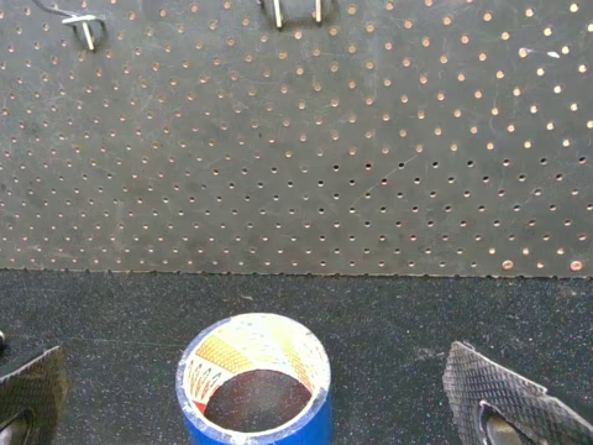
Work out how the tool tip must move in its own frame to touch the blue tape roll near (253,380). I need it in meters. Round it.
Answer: 0.00 m left / 0.16 m down / 0.13 m forward
